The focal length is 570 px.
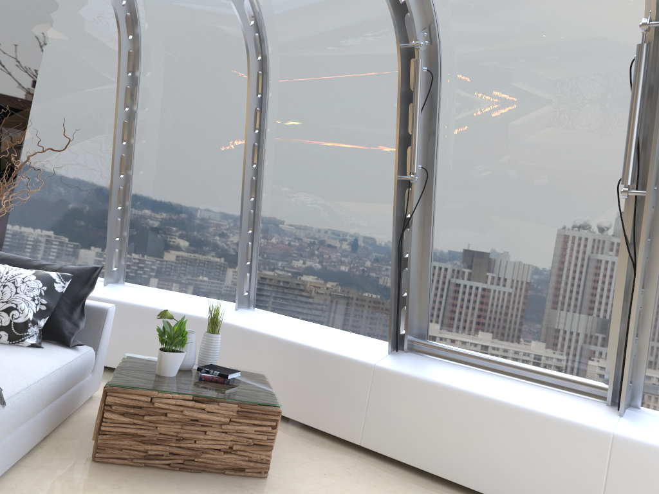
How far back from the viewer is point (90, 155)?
17.2 ft

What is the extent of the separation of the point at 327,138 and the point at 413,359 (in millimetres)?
1874

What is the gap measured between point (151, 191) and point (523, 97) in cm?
333

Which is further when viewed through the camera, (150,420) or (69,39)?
(69,39)

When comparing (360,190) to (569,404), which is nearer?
(569,404)

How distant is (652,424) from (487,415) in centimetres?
90

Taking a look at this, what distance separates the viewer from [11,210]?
5.44m

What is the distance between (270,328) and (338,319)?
580mm

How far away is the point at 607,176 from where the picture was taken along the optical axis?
345 centimetres

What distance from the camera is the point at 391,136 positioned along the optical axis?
427 centimetres

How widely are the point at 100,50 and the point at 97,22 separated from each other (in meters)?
0.23

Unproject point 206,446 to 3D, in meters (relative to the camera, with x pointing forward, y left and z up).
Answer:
(3.14, 0.68, -1.10)

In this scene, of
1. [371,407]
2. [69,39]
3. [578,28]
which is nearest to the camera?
[578,28]

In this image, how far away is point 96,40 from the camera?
4950mm

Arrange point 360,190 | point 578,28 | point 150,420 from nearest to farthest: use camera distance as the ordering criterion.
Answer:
point 150,420
point 578,28
point 360,190

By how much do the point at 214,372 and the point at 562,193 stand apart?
2.45 meters

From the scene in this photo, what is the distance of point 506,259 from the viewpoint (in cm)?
389

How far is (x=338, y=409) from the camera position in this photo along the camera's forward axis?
4140 mm

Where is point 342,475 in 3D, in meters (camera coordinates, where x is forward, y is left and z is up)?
(3.51, -0.08, -1.41)

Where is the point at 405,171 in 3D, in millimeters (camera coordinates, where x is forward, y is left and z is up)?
(4012, -532, 532)

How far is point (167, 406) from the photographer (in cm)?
308

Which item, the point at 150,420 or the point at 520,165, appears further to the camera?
the point at 520,165

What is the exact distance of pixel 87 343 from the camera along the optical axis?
3999mm
